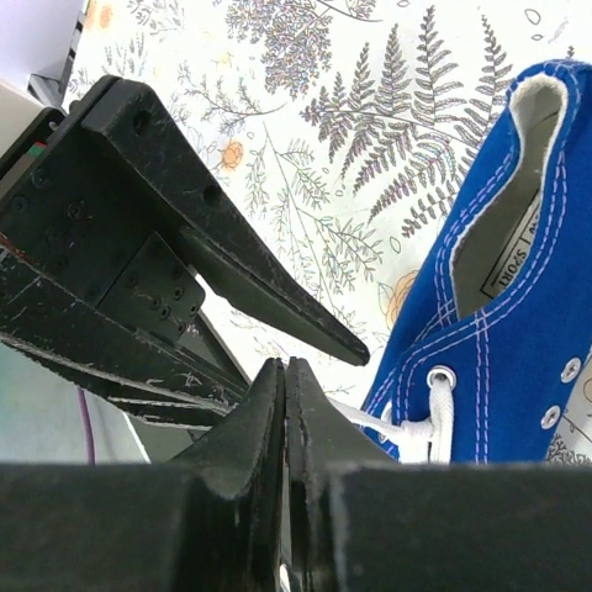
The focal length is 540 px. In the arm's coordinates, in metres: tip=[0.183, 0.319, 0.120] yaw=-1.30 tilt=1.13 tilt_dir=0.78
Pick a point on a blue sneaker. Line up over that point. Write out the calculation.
Blue sneaker: pixel (574, 202)
Going straight down, the gripper lands at: (399, 356)
Gap right in the picture ≈ 0.059 m
Gap up in the picture ≈ 0.045 m
Picture right, in the arm's axes = (cos(yaw), sin(yaw)) = (cos(-1.30), sin(-1.30)) = (0.267, -0.964)
Picture up, in the arm's axes = (-sin(yaw), cos(yaw)) = (0.964, 0.267)
Move = gap right × picture right + gap up × picture up = 0.059 × (0.267, -0.964) + 0.045 × (0.964, 0.267) = (0.059, -0.045) m
Goal = tip + move = (0.183, 0.319) + (0.059, -0.045) = (0.242, 0.274) m
Distance to move = √(0.059² + (-0.045)²) = 0.074 m
Lined up before the move (within 0.02 m)? 0.074 ≥ 0.02, so no
